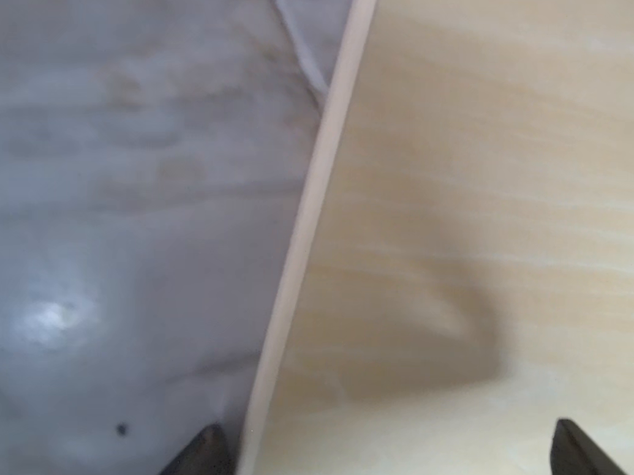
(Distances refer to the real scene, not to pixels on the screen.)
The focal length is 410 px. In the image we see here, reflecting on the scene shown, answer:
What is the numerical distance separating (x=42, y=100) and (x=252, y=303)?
0.052 meters

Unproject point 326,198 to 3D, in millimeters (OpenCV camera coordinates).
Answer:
(3, -8, 93)

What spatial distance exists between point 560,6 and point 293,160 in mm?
73

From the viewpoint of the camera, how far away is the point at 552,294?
0.346ft

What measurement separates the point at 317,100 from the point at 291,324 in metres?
0.047

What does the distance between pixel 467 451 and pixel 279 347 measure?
0.062 metres

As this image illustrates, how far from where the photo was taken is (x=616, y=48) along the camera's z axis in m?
0.091

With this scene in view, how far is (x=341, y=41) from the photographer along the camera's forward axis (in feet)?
0.274

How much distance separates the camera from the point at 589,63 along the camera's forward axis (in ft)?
0.299

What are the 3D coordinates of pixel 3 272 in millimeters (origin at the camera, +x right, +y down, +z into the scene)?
(-55, 5, 88)

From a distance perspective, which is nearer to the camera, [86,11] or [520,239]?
[86,11]

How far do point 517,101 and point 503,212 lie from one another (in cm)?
2.6

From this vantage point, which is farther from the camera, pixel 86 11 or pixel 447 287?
pixel 447 287

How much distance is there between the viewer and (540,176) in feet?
0.317

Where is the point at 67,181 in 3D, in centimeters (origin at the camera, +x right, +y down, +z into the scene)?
(-4.4, -1.0, 8.5)

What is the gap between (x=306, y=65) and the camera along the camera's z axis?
8.4 cm

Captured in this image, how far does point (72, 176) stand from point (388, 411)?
8.5cm

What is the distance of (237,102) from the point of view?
85 mm

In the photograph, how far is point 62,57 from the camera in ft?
0.263

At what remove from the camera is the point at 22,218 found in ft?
0.282
